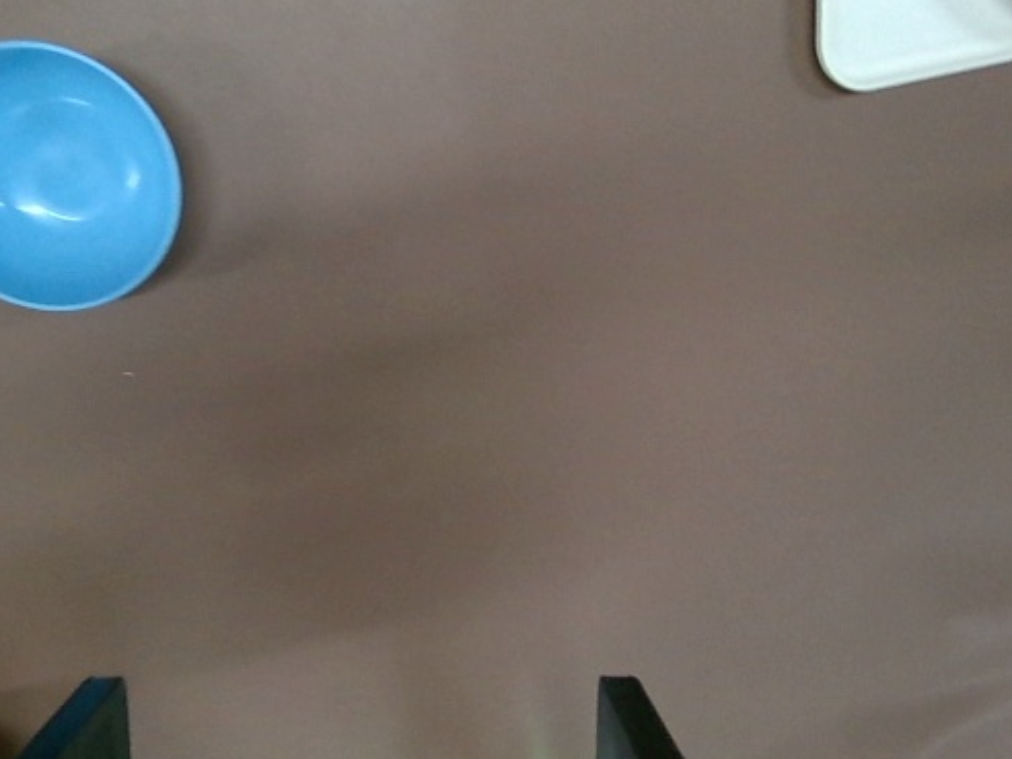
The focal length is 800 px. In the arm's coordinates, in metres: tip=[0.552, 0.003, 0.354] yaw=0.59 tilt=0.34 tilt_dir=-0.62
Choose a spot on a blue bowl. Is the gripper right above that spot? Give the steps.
Blue bowl: pixel (35, 163)
Spot straight below the gripper: (324, 267)
Offset right in the picture ≈ -0.154 m
Offset up in the picture ≈ 0.070 m
Picture right, in the arm's axes = (cos(yaw), sin(yaw)) = (cos(0.59), sin(0.59)) = (0.831, 0.556)
Picture up, in the arm's axes = (-sin(yaw), cos(yaw)) = (-0.556, 0.831)
Move = offset right × picture right + offset up × picture up = -0.154 × (0.831, 0.556) + 0.070 × (-0.556, 0.831) = (-0.167, -0.027) m
Goal = tip + move = (0.552, 0.003) + (-0.167, -0.027) = (0.385, -0.024) m
Length of the move = √((-0.167)² + (-0.027)²) = 0.169 m
Lined up (within 0.02 m)? 0.169 ≥ 0.02, so no
